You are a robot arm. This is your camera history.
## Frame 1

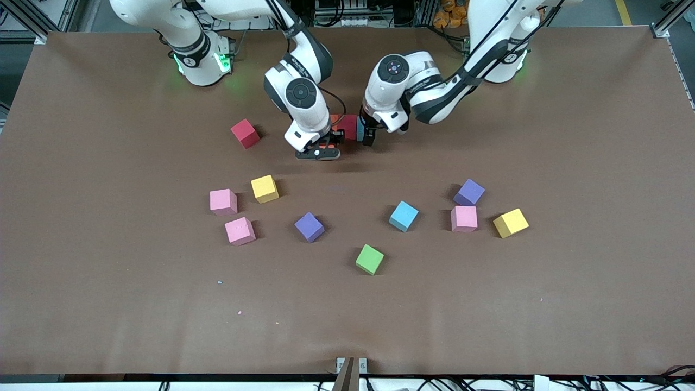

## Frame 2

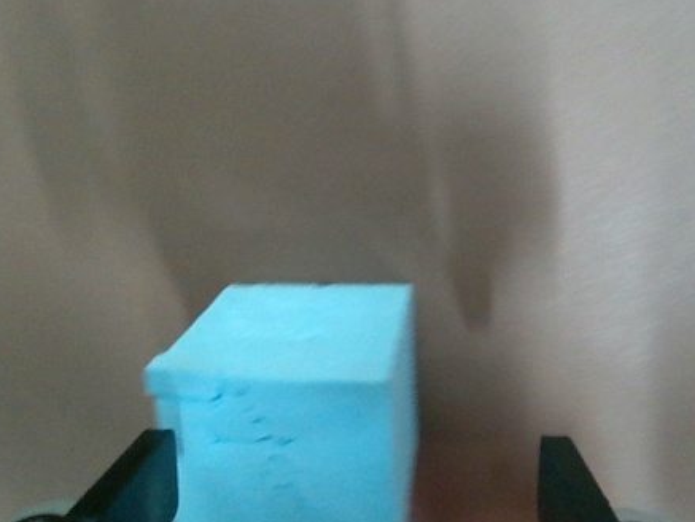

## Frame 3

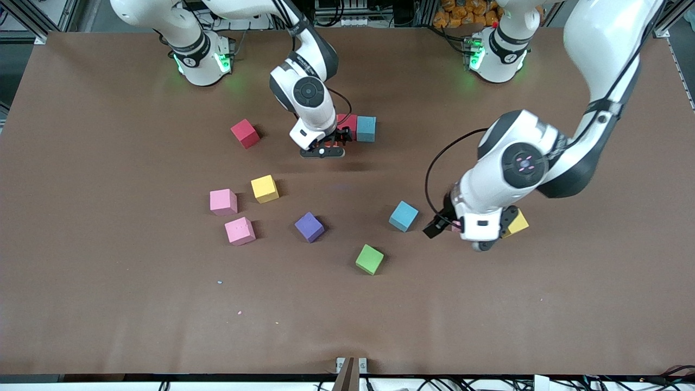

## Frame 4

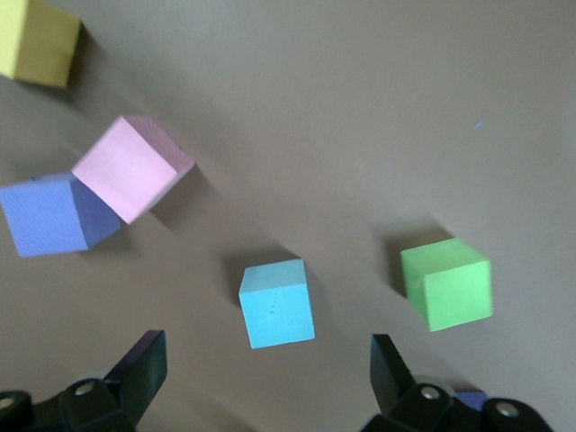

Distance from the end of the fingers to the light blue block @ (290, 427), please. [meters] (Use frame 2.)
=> 0.028 meters
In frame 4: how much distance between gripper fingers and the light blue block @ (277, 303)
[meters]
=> 0.152 meters
